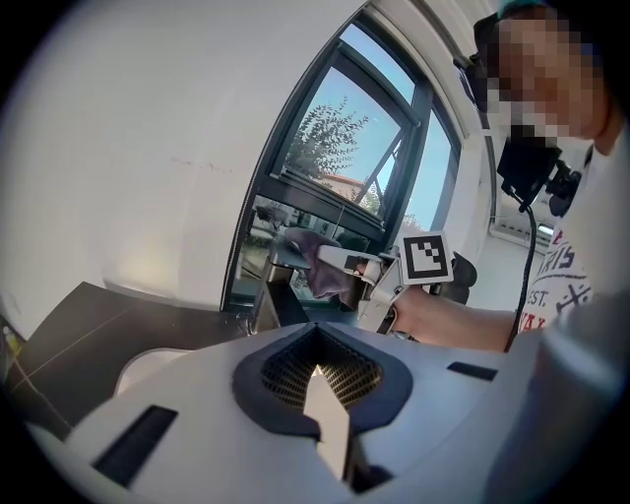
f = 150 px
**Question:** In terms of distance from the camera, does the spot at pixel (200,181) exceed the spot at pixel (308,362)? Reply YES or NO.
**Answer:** YES

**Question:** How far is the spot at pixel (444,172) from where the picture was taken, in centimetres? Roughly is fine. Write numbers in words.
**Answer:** One hundred twelve centimetres

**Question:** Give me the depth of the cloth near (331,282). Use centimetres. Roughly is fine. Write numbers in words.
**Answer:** Twenty-three centimetres

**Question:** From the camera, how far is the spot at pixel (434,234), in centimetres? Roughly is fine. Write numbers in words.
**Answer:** Sixteen centimetres

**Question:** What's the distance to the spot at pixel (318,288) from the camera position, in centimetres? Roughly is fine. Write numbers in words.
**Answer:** Twenty-three centimetres

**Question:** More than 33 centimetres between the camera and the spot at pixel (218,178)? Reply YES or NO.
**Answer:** NO

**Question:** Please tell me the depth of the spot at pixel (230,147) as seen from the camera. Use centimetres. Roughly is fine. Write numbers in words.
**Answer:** Twenty-one centimetres

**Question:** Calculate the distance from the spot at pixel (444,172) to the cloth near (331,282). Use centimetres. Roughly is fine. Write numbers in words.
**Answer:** One hundred seventy-seven centimetres

